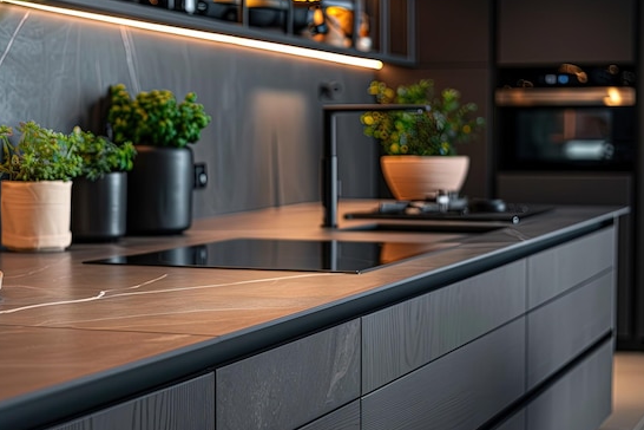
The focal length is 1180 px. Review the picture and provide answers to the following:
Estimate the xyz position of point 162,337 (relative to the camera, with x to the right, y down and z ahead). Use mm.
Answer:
(-185, 141, 1364)

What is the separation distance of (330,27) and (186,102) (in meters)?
1.15

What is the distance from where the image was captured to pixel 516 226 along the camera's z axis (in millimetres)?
3262

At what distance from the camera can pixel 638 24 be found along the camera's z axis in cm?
529

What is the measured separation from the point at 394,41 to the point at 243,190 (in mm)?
1628

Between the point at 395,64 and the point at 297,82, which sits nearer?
the point at 297,82

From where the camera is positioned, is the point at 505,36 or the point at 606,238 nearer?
the point at 606,238

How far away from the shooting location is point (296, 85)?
4.31 m

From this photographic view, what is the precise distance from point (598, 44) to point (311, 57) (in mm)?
1585

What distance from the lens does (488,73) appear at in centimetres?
541

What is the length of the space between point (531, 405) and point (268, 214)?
1.15m

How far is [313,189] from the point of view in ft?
14.7

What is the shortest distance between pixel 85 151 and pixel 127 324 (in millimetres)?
1176

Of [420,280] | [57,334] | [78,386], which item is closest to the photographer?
[78,386]

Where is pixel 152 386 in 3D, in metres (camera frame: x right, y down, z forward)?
(-0.19, 0.19, 1.33)

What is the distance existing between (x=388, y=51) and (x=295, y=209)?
4.48 feet

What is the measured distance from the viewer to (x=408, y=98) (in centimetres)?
469

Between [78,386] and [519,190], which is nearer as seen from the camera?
[78,386]

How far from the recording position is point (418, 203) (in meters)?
3.91

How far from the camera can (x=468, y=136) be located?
17.5 feet

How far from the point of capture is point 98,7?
8.60 feet

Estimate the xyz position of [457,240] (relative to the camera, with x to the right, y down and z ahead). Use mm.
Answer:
(322, 60, 2818)

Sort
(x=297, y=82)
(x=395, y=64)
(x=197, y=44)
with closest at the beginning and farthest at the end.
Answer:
1. (x=197, y=44)
2. (x=297, y=82)
3. (x=395, y=64)
